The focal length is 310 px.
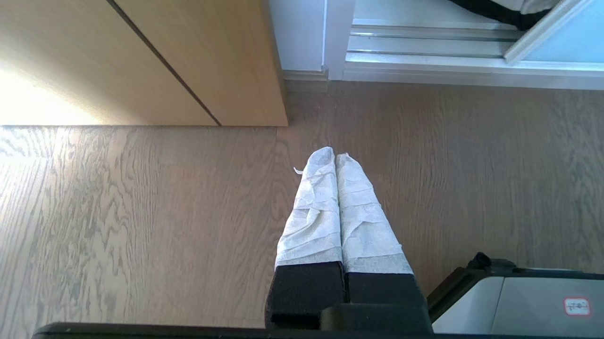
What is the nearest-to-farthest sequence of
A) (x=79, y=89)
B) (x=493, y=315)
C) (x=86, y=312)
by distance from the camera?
(x=493, y=315)
(x=79, y=89)
(x=86, y=312)

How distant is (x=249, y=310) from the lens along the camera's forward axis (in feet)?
2.221

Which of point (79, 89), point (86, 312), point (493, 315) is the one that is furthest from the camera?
point (86, 312)

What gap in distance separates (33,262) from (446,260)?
0.946m

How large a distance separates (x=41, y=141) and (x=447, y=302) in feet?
3.095

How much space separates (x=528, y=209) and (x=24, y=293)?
1.173 metres

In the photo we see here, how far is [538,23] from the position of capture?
1.901 ft

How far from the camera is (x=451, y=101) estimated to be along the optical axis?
767 millimetres

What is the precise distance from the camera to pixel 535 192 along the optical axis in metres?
0.720

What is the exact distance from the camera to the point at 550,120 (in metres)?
0.750

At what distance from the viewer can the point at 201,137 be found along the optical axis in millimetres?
753

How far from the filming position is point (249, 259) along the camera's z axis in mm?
697

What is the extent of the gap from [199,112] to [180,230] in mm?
275

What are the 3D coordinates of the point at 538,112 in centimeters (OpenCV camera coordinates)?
(58.6, -14.8, 75.5)

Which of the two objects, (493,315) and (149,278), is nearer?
(493,315)

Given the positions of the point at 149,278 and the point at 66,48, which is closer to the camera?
the point at 66,48

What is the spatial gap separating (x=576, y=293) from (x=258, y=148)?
2.067ft

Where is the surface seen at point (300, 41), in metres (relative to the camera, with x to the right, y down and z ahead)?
(-0.002, -0.257, 0.601)

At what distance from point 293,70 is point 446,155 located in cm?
41.6

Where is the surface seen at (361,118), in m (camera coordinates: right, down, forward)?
(0.147, -0.135, 0.764)

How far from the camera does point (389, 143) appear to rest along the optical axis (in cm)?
75.1

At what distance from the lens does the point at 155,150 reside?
745 millimetres

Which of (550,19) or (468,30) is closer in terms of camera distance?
(550,19)
